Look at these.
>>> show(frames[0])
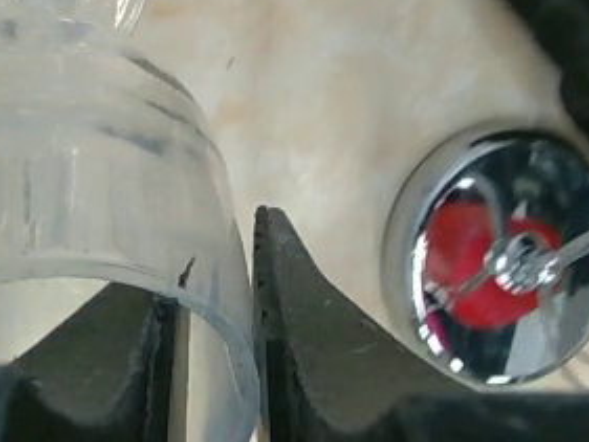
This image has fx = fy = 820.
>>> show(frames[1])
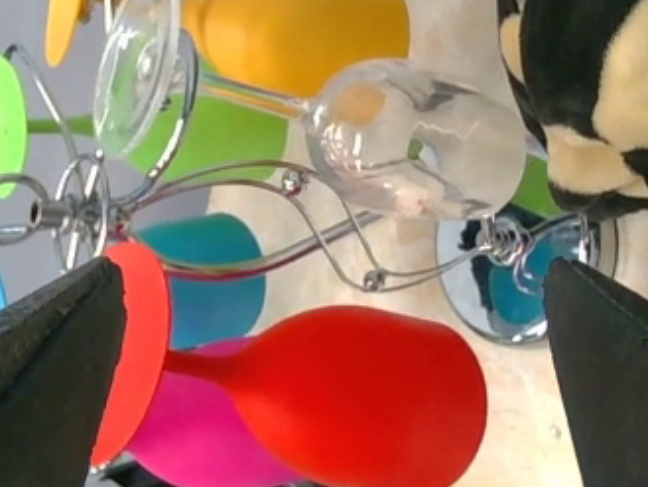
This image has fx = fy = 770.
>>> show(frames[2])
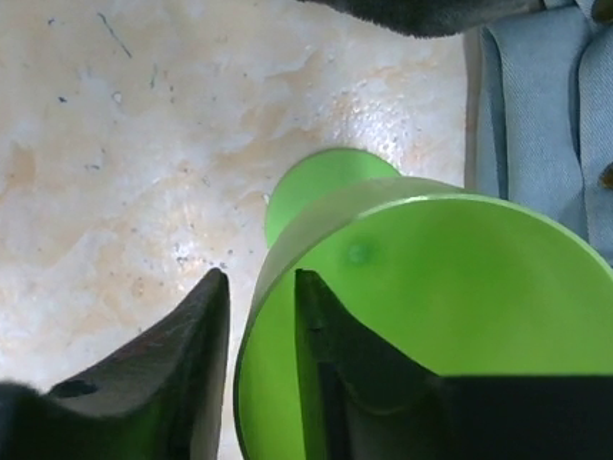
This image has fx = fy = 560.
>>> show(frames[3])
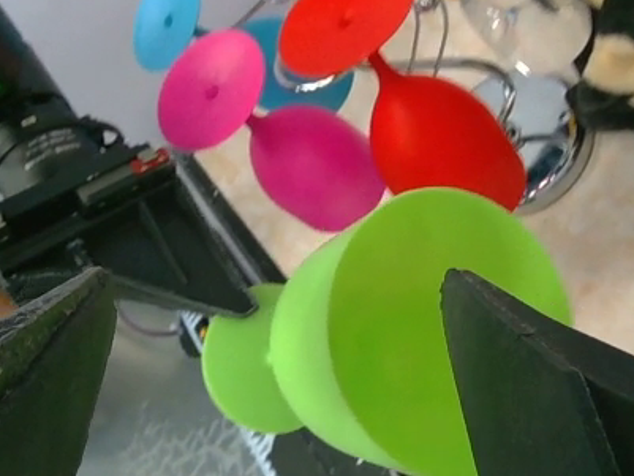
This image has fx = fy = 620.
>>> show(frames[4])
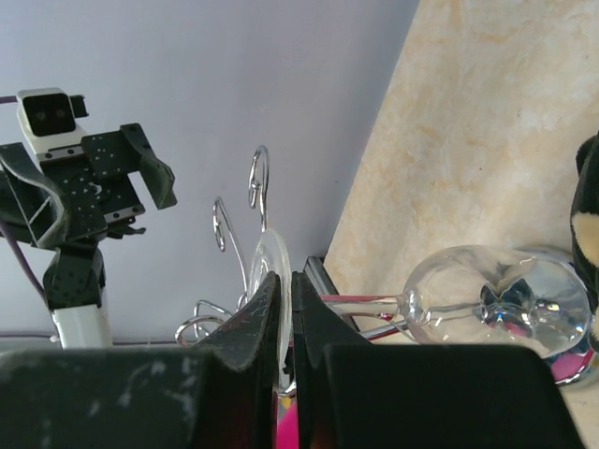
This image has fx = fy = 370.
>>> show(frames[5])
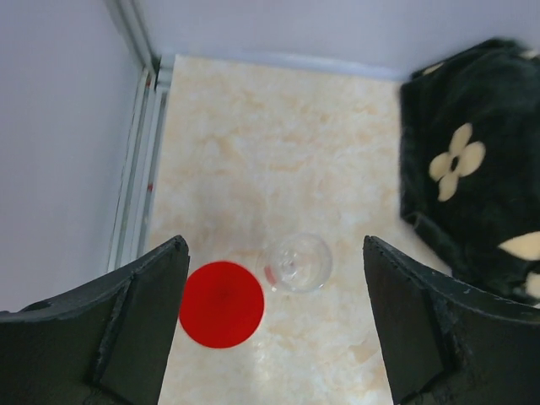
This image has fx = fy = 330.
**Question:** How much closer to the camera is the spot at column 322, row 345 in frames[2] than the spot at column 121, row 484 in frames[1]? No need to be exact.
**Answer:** 60cm.

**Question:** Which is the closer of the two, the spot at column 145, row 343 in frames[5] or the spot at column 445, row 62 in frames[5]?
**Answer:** The spot at column 145, row 343 in frames[5].

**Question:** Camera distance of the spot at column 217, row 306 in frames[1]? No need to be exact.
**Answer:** Approx. 45cm.

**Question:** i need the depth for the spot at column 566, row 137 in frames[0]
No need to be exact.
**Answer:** Approx. 48cm.

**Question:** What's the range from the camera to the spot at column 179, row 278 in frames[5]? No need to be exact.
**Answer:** Approx. 13cm.

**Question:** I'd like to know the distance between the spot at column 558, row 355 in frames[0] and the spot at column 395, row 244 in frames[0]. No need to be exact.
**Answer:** Approx. 12cm.

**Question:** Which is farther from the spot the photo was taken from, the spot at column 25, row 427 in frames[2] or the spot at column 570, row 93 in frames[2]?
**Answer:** The spot at column 570, row 93 in frames[2].

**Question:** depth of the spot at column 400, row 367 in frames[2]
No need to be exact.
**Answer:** Approx. 9cm.

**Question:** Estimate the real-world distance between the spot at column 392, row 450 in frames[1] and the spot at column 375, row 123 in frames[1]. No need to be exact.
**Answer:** Approx. 13cm.

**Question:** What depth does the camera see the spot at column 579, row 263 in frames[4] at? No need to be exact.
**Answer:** Approx. 26cm.

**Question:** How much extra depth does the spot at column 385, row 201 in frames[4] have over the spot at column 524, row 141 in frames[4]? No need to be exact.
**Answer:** Approx. 24cm.

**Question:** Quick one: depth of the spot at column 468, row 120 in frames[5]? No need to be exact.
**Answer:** Approx. 48cm.

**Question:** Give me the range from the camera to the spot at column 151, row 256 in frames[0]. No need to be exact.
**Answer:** Approx. 11cm.

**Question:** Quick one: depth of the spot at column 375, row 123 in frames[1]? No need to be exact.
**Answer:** Approx. 32cm.

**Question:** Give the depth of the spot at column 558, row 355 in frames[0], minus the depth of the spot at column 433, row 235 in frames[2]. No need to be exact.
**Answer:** 30cm.

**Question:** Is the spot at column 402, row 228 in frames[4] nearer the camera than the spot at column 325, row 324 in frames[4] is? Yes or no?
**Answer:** No.

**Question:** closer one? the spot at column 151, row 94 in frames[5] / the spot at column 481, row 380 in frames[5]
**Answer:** The spot at column 481, row 380 in frames[5].

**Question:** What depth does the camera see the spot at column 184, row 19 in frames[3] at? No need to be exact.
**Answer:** Approx. 40cm.

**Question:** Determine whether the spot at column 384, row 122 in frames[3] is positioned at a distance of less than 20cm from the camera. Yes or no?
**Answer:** No.

